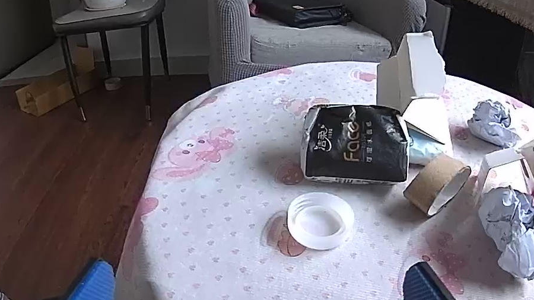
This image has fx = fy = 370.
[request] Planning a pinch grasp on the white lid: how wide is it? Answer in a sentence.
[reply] The span of the white lid from edge to edge is 1.6 inches.
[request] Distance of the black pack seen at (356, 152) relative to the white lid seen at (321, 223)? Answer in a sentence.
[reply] The direct distance between the white lid and the black pack works out to 2.3 inches.
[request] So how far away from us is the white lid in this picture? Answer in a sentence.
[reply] The range from the camera to the white lid is 8.5 inches.
